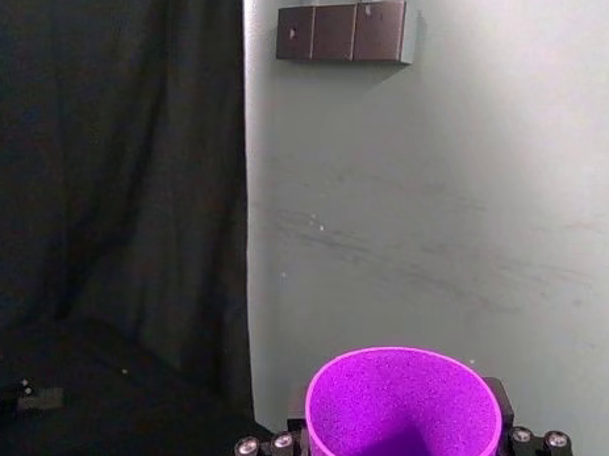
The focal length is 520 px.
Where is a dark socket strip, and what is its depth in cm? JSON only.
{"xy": [343, 32], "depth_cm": 83.5}
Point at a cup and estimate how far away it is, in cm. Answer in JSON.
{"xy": [399, 418], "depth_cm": 16.2}
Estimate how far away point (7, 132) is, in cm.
76.5
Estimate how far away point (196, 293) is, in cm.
99.4
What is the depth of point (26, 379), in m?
0.706
